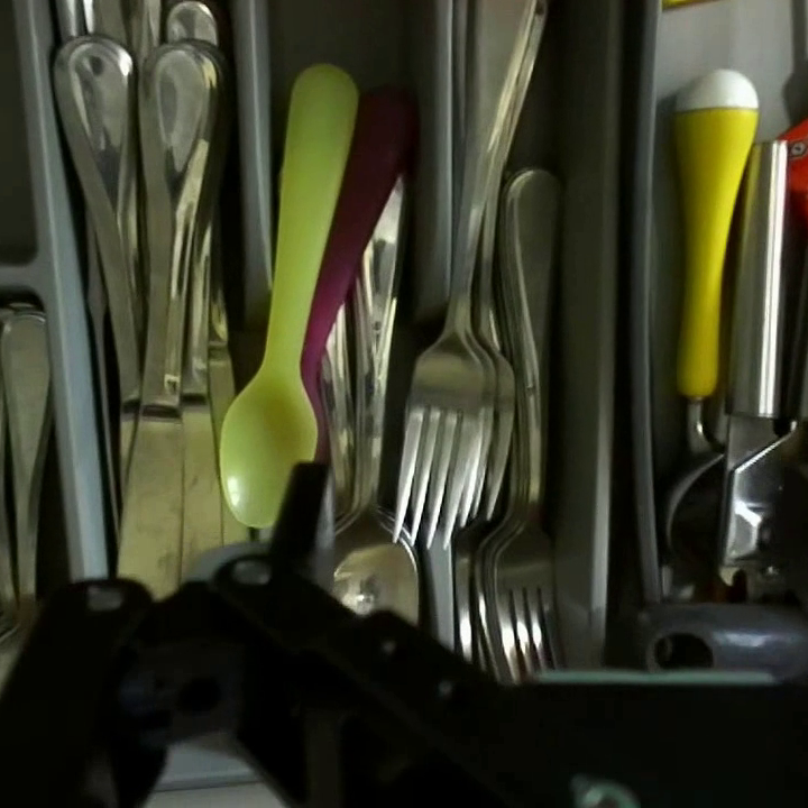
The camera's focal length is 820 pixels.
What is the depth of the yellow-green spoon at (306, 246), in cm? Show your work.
True span ~ 15.7 cm
Opposite edges: (251, 526), (342, 71)
Span in the image = sqrt((342 - 251)**2 + (526 - 71)**2) = 464 px
Depth = focal length * true span / span in the image = 820 * 15.7 / 464 = 27.7 cm
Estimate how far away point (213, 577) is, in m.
0.115
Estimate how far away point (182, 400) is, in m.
0.287
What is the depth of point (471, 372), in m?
0.301
